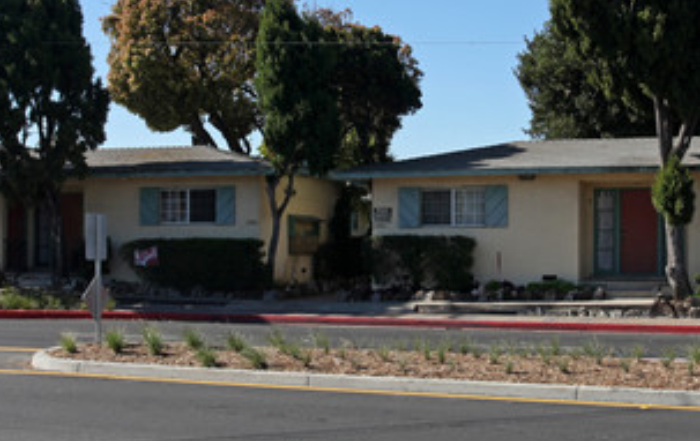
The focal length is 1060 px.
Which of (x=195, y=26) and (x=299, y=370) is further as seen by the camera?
(x=195, y=26)

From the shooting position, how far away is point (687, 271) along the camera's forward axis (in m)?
22.4

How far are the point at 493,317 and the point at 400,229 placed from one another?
4614 mm

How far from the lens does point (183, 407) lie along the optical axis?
10786 millimetres

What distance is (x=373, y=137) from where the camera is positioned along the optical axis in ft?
129

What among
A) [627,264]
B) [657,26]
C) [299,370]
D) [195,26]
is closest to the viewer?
[299,370]

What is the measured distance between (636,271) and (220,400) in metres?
15.8

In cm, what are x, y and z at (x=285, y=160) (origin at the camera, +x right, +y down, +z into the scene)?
(-151, -143, 2522)

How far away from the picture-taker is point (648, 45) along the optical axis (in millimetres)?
20449

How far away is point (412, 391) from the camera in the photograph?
1155 cm

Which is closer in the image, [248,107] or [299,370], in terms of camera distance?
[299,370]

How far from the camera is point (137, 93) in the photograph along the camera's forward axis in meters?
35.2

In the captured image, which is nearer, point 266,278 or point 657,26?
point 657,26

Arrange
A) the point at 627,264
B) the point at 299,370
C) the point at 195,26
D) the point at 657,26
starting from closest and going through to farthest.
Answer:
1. the point at 299,370
2. the point at 657,26
3. the point at 627,264
4. the point at 195,26

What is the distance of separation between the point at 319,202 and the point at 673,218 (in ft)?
38.2

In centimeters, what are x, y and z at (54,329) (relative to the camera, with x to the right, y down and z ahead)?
(-540, 198, 2004)

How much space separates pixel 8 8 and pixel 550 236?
45.4 ft

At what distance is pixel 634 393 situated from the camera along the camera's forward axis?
10651 mm

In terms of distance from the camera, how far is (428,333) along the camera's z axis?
18728mm

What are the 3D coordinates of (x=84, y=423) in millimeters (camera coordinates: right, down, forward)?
(-2412, 1848, 9993)

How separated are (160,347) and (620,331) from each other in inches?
354

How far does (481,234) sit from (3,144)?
11.5 metres

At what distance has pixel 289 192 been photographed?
26063mm
